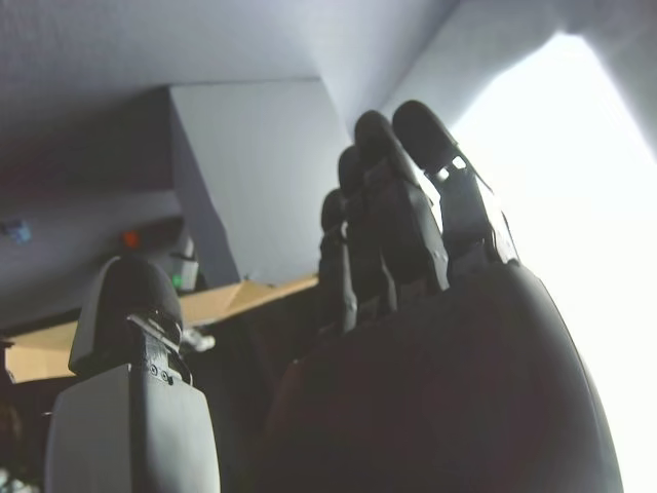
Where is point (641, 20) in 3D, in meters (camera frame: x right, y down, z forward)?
(0.178, -0.148, 0.200)

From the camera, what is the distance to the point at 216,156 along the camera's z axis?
0.263 m

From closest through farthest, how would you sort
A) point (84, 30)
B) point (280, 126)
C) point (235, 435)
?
point (84, 30), point (280, 126), point (235, 435)

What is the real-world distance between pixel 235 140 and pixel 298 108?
7.2cm

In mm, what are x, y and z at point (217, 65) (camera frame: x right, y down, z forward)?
(-106, -156, 267)

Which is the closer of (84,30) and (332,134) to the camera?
(84,30)

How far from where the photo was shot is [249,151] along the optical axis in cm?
27.7

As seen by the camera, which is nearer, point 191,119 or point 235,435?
point 191,119

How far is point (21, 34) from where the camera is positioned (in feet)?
0.608

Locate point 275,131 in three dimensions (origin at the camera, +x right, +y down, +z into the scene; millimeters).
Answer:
(-66, -113, 293)

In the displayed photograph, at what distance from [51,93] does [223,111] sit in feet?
0.376

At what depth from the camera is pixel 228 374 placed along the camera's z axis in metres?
0.922

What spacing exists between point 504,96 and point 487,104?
2.0 cm

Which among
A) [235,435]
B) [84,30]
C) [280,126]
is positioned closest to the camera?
[84,30]

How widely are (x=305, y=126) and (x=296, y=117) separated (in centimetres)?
1.1

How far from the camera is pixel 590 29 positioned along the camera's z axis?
224mm

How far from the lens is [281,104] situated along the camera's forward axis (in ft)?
1.001

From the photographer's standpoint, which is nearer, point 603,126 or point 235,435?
point 603,126

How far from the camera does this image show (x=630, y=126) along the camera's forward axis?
0.219 metres

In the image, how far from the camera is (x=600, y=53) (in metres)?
0.223

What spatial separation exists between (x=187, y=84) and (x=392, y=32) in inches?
7.53

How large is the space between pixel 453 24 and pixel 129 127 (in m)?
0.311

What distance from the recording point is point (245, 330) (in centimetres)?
95.2
